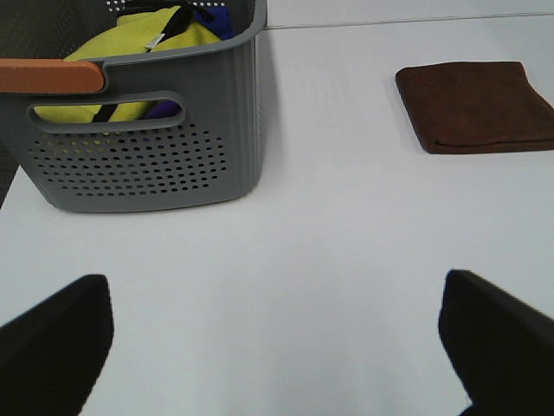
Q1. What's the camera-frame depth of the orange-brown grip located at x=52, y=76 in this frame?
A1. 0.283 m.

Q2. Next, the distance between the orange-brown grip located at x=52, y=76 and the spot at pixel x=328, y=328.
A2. 0.278 m.

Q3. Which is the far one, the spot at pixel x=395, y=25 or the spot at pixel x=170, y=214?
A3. The spot at pixel x=395, y=25.

